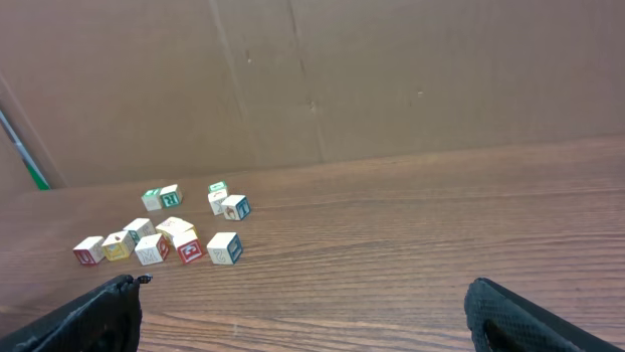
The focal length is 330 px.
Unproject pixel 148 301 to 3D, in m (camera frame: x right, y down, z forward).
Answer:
(-0.198, 0.151, 0.390)

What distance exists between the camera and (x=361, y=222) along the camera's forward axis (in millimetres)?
445

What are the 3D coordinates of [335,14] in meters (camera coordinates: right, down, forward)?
(0.037, -0.264, 0.531)

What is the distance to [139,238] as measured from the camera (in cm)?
48.8

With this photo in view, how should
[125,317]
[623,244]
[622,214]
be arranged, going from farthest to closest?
1. [622,214]
2. [623,244]
3. [125,317]

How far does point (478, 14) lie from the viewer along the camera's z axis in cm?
48.7

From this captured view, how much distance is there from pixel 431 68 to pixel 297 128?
26.1 centimetres

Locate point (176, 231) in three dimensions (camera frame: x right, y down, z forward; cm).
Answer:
(-19.4, 8.0, 46.4)

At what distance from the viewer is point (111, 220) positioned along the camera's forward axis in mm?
624

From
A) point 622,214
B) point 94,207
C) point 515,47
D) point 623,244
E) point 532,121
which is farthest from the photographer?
point 94,207

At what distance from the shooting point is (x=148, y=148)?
764 millimetres

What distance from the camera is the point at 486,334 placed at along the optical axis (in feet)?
0.279

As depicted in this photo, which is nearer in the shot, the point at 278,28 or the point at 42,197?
the point at 278,28

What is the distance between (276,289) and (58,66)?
0.742 metres

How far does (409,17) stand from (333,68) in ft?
0.477

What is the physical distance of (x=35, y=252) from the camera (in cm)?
56.9

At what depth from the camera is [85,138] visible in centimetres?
80.5

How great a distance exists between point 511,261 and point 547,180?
18.4 cm

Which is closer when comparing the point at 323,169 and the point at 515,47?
the point at 515,47

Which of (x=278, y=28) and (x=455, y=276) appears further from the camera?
(x=278, y=28)

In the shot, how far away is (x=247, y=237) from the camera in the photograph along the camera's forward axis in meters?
0.469

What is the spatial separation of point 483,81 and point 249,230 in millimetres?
442

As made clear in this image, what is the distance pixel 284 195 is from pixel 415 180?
0.219 meters
